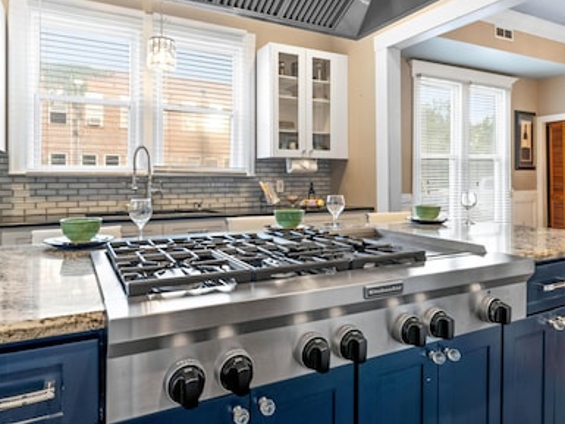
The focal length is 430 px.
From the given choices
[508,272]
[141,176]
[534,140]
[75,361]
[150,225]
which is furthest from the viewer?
[534,140]

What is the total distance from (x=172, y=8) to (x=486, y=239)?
335 centimetres

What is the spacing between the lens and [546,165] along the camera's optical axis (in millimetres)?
6588

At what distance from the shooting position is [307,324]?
1.05 metres

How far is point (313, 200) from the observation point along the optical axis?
4.22m

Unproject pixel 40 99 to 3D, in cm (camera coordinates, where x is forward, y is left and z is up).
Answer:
(329, 196, 91)

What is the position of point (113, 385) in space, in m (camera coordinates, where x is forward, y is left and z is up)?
(0.84, 0.34, -0.35)

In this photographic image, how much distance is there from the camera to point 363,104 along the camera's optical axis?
4.47 m

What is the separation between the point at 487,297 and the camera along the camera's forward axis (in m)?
1.41

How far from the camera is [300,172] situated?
4.64m

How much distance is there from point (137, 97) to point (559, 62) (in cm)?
523

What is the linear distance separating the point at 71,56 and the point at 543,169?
6511 mm

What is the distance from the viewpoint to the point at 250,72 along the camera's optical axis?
416cm

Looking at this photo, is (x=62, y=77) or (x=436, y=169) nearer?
(x=62, y=77)

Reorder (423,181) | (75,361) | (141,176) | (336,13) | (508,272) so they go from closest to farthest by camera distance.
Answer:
(75,361)
(508,272)
(336,13)
(141,176)
(423,181)

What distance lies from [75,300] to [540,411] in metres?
1.67

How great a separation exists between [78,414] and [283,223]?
137 cm

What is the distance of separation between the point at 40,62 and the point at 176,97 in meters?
1.14

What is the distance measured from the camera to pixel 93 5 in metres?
3.37

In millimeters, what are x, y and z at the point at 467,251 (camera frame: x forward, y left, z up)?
(1575, -659, -140)

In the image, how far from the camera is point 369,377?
1186 mm

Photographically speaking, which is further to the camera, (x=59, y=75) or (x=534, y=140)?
(x=534, y=140)

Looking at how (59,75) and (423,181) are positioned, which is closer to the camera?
(59,75)
